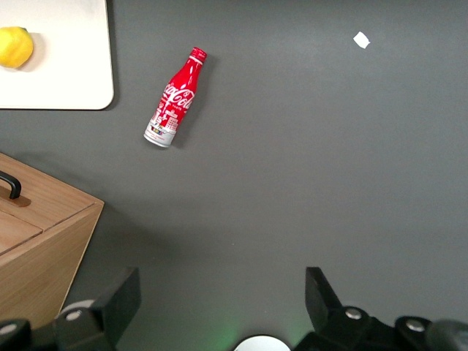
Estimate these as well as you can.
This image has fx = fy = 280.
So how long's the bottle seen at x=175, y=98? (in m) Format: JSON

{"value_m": 0.188}

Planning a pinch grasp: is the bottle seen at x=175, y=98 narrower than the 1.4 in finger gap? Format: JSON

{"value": false}

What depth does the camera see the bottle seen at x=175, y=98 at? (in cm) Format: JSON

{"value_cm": 49.1}

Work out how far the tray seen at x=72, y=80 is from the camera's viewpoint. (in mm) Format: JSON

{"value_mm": 542}

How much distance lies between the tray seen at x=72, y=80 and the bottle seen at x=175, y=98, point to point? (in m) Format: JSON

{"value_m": 0.223}

